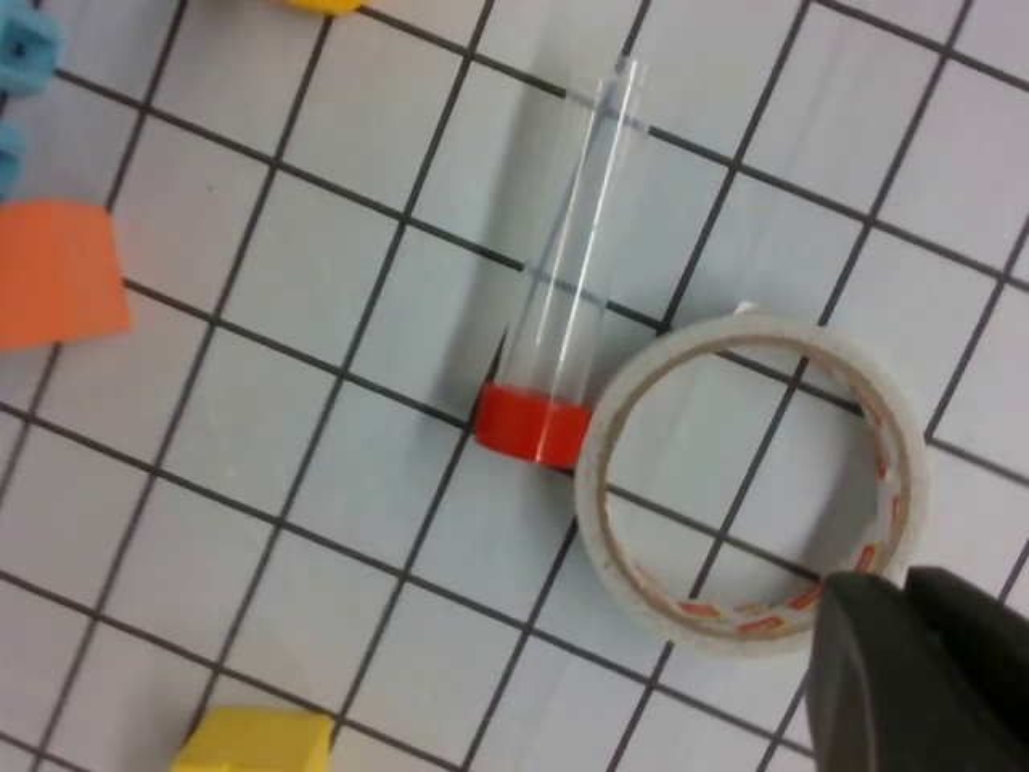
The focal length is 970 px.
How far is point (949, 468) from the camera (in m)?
0.275
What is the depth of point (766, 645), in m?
0.264
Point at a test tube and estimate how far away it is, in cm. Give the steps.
Location: (534, 410)
Endpoints: (521, 457), (634, 59)
Apparent size = √((634 − 521)² + (457 − 59)²) = 414 px
Actual size ≈ 11.6 cm
Distance = focal length × actual size / apparent size = 970 × 11.6 / 414 = 27.2 cm
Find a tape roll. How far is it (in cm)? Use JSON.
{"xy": [762, 626], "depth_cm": 27.1}
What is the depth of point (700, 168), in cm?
27.4
